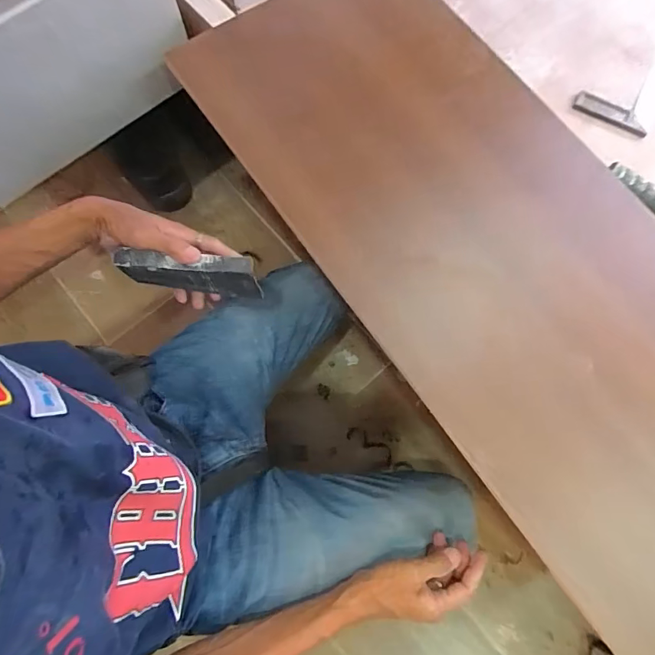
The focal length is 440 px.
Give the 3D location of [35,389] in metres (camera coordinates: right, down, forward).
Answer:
(-0.197, 0.042, 0.298)

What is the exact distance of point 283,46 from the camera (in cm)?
53.9

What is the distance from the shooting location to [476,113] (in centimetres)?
53.8

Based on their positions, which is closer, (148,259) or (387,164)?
(148,259)

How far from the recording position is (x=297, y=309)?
65.9 cm

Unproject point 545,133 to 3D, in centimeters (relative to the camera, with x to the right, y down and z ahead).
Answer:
(25.3, -22.6, 51.4)

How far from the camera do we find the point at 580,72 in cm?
62.9

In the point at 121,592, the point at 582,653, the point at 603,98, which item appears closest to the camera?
the point at 121,592

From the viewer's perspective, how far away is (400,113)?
1.790ft

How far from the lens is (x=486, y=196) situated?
520 millimetres

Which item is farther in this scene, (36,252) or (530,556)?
(530,556)

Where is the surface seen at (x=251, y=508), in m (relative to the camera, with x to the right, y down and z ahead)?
(-0.091, 0.215, 0.525)

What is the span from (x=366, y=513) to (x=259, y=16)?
63.6 centimetres

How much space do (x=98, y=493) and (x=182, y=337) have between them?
0.29m

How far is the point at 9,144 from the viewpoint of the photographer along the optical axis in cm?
57.2

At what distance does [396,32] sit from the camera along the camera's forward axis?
1.803ft

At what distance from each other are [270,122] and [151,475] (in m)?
0.42

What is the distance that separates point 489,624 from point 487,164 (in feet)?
2.55

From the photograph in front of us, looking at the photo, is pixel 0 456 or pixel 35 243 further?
pixel 35 243

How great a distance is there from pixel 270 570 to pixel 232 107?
21.49 inches

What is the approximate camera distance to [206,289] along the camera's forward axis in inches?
21.03

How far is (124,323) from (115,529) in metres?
0.64

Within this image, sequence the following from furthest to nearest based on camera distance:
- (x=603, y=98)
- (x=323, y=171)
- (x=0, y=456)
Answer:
(x=603, y=98) → (x=323, y=171) → (x=0, y=456)
